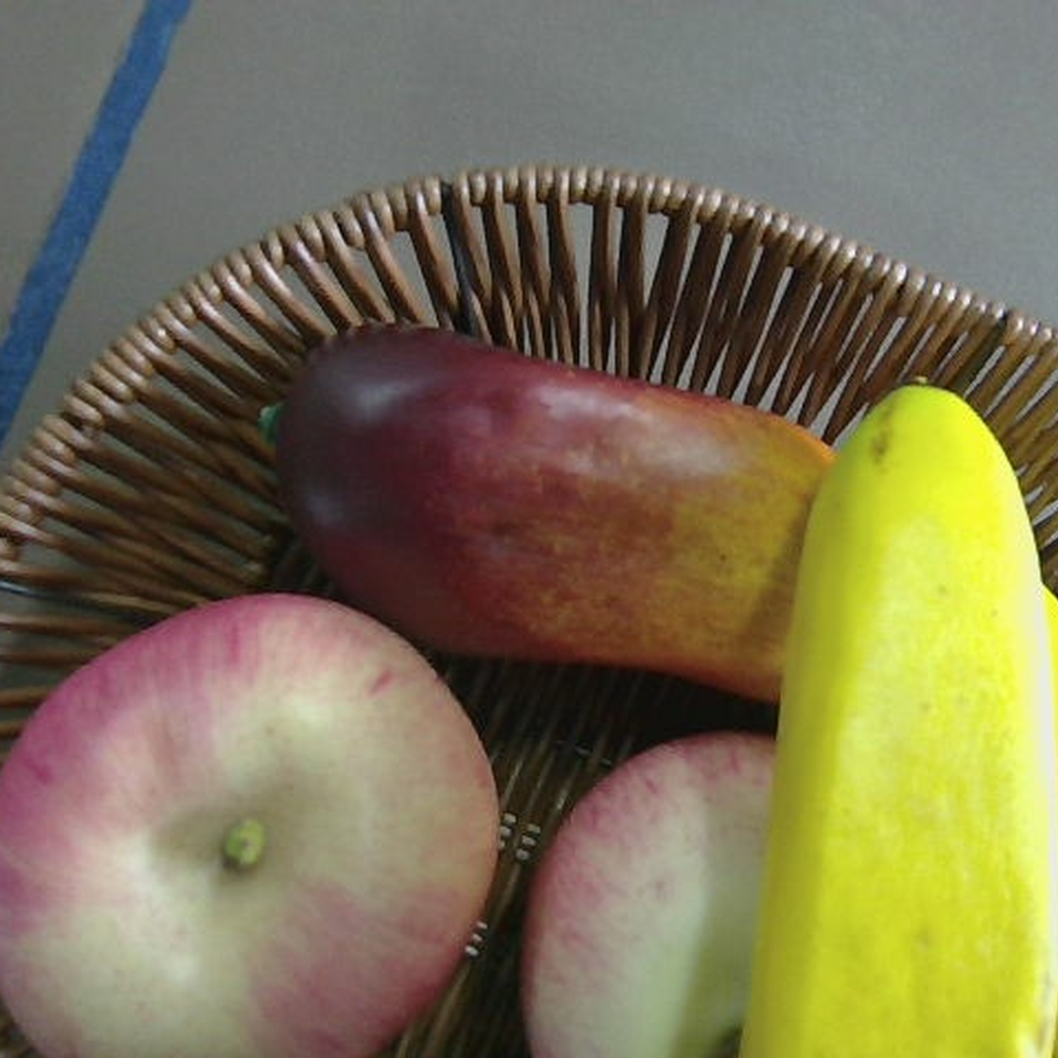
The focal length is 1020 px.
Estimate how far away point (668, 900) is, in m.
0.156
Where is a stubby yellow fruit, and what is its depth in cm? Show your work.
Location: (911, 902)
Edges: (781, 716), (1051, 743)
Span in pixels = sqrt((1051 - 781)^2 + (743 - 716)^2) = 271 px
True span ≈ 3.5 cm
Distance = focal length * true span / span in pixels = 1020 * 3.5 / 271 = 13.2 cm
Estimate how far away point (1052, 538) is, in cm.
22.7
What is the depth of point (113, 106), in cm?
23.3
